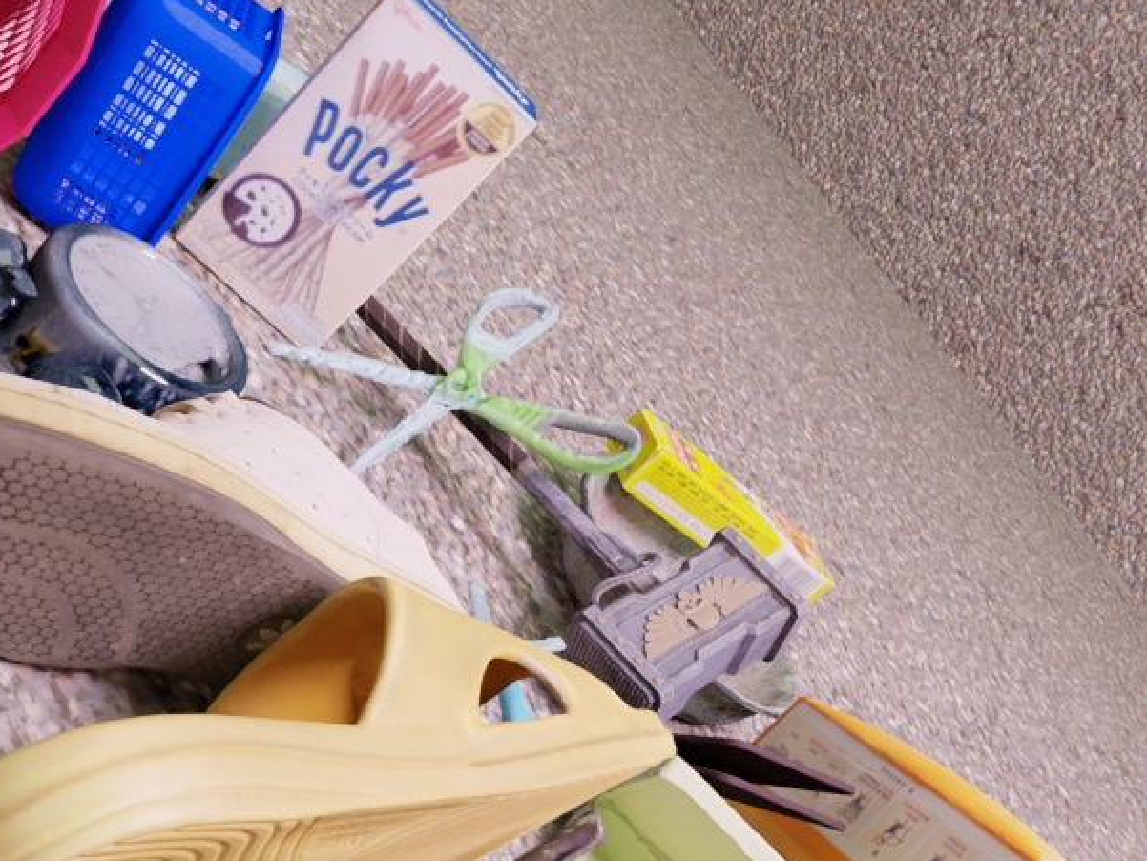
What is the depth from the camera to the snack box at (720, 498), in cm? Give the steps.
Edges: (630, 424), (833, 583)
True size across the line of sight ≈ 13.6 cm
Apparent size = √((833 - 630)² + (583 - 424)²) = 258 px
Focal length ≈ 1750 px
Depth = focal length × true size / apparent size = 1750 × 13.6 / 258 = 92.2 cm
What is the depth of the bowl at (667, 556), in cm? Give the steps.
Edges: (580, 483), (792, 702)
True size across the line of sight ≈ 15.2 cm
Apparent size = √((792 - 580)² + (702 - 483)²) = 305 px
Depth = focal length × true size / apparent size = 1750 × 15.2 / 305 = 87.2 cm
